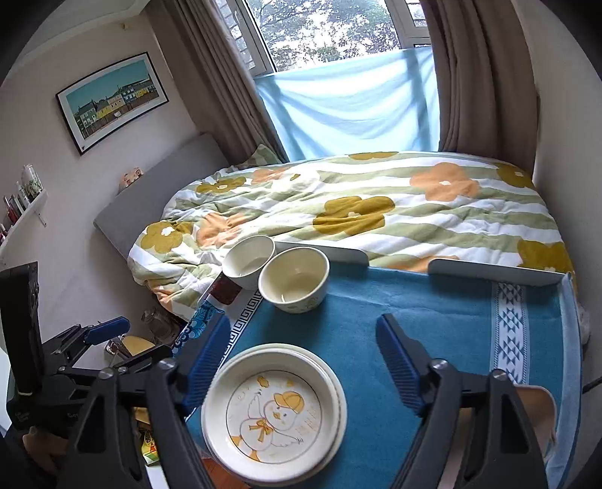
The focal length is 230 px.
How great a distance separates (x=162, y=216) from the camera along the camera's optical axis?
47.31 inches

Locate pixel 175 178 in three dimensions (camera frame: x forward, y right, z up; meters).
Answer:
(1.298, -0.830, 0.524)

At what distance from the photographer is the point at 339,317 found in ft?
1.123

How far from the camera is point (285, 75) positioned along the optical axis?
1169 millimetres

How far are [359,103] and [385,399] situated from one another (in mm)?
1466

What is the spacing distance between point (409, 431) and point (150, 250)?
1149 millimetres

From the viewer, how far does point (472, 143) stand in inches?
33.42

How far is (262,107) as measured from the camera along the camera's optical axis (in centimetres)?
134.3

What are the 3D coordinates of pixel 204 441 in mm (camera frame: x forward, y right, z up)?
(238, -144, -271)

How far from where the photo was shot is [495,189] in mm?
633

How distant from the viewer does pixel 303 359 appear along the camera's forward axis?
259mm

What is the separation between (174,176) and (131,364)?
4.936ft

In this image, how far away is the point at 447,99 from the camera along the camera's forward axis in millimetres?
768

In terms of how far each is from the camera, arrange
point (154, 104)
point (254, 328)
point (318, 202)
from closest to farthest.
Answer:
1. point (254, 328)
2. point (318, 202)
3. point (154, 104)

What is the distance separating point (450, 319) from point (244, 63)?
170.7 centimetres

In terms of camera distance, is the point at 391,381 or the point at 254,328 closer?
the point at 391,381

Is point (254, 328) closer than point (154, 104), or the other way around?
point (254, 328)
